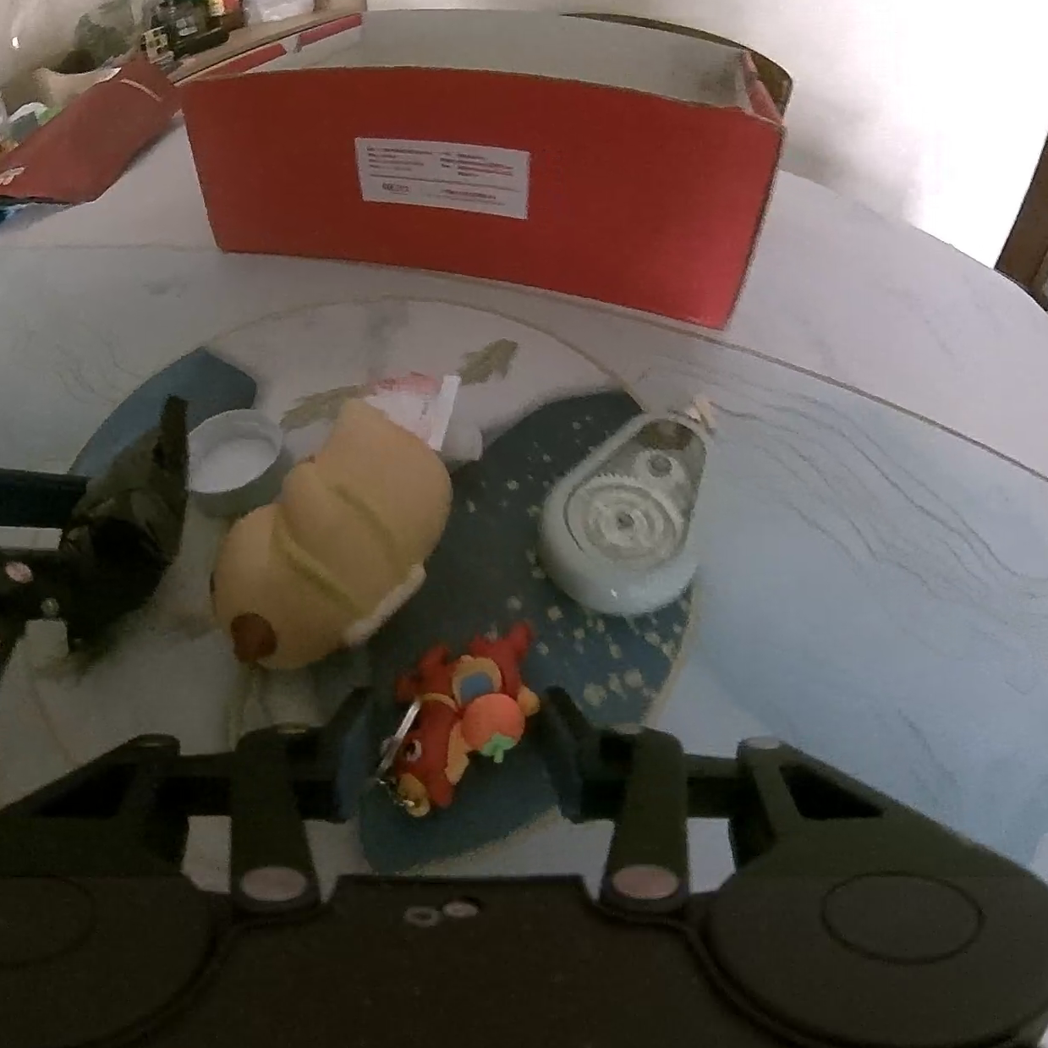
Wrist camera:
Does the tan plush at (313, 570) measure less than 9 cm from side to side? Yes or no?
Yes

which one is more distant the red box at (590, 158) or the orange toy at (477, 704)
The red box

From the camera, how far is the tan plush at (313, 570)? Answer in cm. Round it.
Approximately 14 cm

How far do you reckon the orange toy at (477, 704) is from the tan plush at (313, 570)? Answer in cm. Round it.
Approximately 5 cm

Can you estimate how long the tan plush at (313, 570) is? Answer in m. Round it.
Approximately 0.07 m

